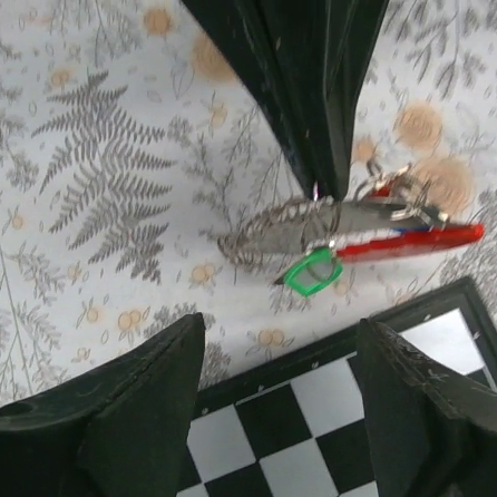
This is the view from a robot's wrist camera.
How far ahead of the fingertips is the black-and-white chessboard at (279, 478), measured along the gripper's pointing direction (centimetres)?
0.6 centimeters.
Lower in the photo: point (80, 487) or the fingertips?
Point (80, 487).
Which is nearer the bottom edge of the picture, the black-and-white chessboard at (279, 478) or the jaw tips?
The black-and-white chessboard at (279, 478).
